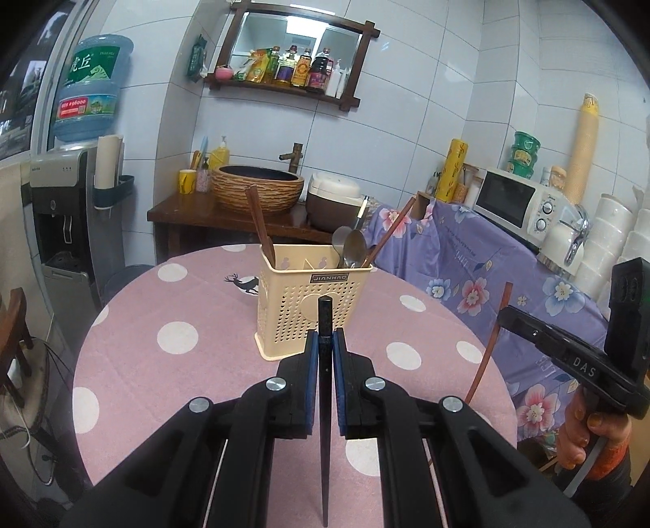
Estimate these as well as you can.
Pixel [258, 365] or pixel [140, 278]: which one is nearer the camera?
Pixel [258, 365] sits closer.
is the camera less than 2400 mm away from pixel [421, 134]
(yes/no)
Yes.
Determine whether pixel [142, 267] or pixel [396, 112] is closer to the camera.
Pixel [142, 267] is closest.
How far is pixel [467, 113] from where the picture was taken? [mm] Roughly is fine.
I'd say 1136 mm.
Judging from the image, how far is pixel [421, 134] from pixel [140, 278]? [mm] Roughly is fine.
Close to 1456 mm.
how far between pixel [396, 112] and pixel [467, 113]
[mm] Roughly is fine.
Close to 522 mm.
Work out how far pixel [342, 384] is from the camera's viewpoint. [mm] Roughly is fine.
About 78 mm from the camera.
